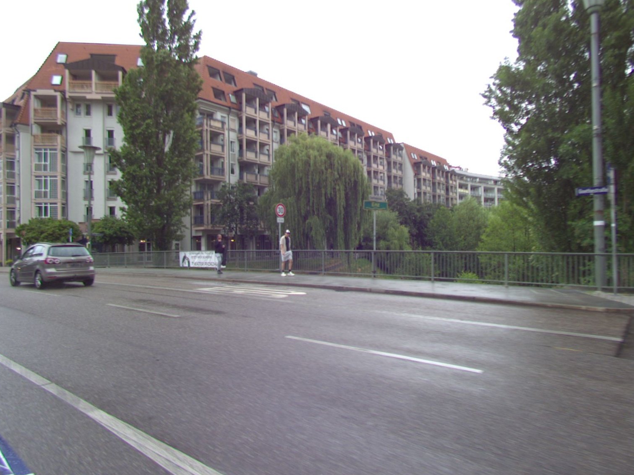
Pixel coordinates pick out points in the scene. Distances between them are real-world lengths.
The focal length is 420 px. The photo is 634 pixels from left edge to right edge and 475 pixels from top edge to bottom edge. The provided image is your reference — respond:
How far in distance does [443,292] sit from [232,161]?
44246mm

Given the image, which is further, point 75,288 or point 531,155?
point 531,155

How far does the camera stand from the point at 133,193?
3343 centimetres

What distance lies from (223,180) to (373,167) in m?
34.3

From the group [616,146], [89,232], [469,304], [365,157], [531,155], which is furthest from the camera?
[365,157]

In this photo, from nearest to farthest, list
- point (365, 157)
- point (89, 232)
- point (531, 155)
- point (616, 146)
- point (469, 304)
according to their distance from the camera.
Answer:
point (469, 304) → point (616, 146) → point (531, 155) → point (89, 232) → point (365, 157)

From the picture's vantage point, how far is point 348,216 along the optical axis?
47.2 m

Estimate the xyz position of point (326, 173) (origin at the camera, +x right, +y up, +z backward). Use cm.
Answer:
(107, 664, -4450)

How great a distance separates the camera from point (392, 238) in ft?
199

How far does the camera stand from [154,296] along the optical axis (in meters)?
11.6

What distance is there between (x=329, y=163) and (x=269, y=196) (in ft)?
26.1

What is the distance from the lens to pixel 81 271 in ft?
44.4

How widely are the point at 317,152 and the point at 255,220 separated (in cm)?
1334

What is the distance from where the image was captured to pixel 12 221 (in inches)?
1888

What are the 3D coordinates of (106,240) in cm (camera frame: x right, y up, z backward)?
(-2047, -30, -4087)

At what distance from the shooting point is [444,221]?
223 feet

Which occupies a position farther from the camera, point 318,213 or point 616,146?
point 318,213

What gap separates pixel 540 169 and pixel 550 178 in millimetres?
558

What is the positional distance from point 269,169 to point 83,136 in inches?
865

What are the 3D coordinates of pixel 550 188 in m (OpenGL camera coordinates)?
(8.84, 1.80, -15.66)

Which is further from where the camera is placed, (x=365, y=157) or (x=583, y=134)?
(x=365, y=157)

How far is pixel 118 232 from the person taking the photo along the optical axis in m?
40.0

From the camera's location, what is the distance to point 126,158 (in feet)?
110
